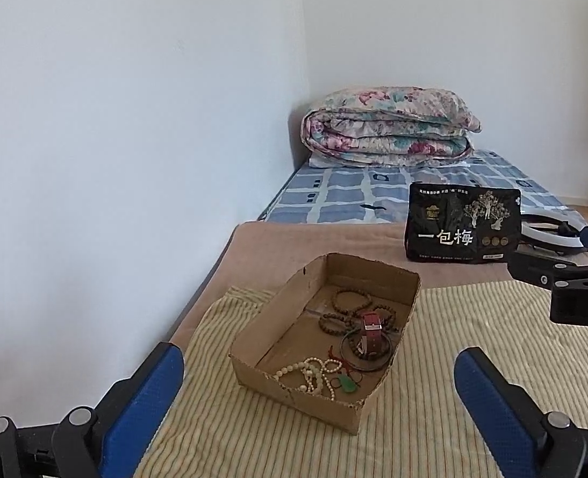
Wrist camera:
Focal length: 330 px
### Compare the depth of the point at x=414, y=252 and the point at x=317, y=412; which is closer to the camera?
The point at x=317, y=412

### Compare the depth of the point at x=159, y=294 and the point at x=215, y=17; which is closer to the camera?
The point at x=159, y=294

### Compare the depth of the point at x=320, y=455 and the point at x=94, y=334; which is closer to the camera?
The point at x=320, y=455

### What's the range from the camera to the point at x=339, y=431? Use mm.
Around 319 mm

### If you measured straight from the point at x=215, y=17 to the point at x=317, y=412 with a ruler, what would you get? Use mm.
Around 769 mm

